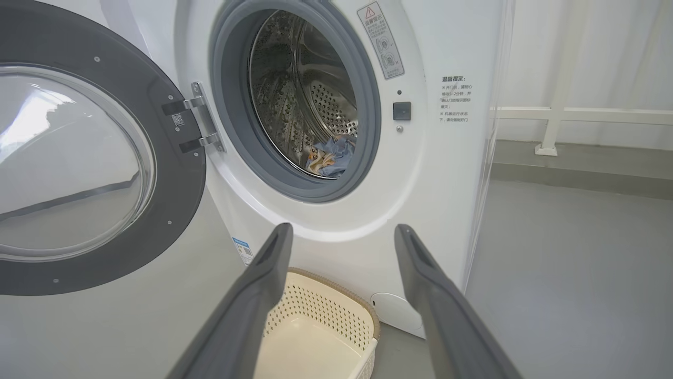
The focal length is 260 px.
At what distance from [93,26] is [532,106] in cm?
134.1

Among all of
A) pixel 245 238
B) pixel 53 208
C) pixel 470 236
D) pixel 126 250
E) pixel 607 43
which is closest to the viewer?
pixel 470 236

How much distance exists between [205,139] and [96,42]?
0.696 feet

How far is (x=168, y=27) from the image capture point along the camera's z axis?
42.8 centimetres

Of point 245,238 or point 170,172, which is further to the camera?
point 245,238

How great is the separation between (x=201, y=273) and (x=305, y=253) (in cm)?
45.9

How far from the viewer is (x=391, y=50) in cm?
29.3

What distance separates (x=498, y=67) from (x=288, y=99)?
633 mm

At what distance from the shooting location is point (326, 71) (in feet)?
2.385

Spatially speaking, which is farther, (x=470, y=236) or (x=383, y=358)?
(x=383, y=358)

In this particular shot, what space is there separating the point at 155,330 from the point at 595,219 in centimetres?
132.1

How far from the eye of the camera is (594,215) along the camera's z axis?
78.8 cm

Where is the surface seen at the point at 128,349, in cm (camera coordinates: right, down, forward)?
(-51.8, 34.8, 62.7)

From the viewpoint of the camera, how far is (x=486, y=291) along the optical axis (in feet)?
2.050

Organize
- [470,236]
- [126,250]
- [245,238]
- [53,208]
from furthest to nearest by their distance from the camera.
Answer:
[245,238] → [126,250] → [53,208] → [470,236]

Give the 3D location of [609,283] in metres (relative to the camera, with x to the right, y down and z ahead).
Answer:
(0.657, 0.175, 0.585)

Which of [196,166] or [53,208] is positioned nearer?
[53,208]

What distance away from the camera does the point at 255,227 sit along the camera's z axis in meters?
0.626

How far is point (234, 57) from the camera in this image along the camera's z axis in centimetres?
44.9

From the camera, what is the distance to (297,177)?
552 millimetres

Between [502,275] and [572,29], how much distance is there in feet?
2.866

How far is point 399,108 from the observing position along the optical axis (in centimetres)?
32.1

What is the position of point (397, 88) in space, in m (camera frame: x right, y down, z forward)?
(0.075, -0.148, 0.312)
